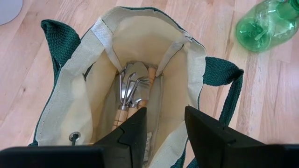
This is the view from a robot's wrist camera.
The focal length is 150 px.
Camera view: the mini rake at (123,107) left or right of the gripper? left
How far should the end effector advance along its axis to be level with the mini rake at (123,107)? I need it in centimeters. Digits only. 10.3
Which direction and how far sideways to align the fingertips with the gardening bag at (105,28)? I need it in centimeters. left by 5.1
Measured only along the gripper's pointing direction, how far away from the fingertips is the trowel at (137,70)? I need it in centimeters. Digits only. 14.5
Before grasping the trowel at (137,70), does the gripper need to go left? yes
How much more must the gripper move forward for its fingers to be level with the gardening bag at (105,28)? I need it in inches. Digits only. 1.9
